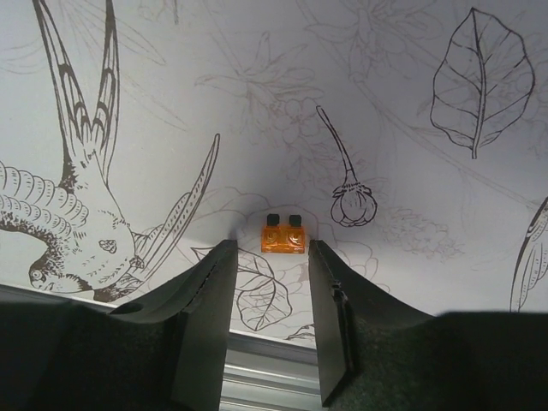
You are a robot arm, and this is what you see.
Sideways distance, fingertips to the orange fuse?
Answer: 0.6 centimeters to the right
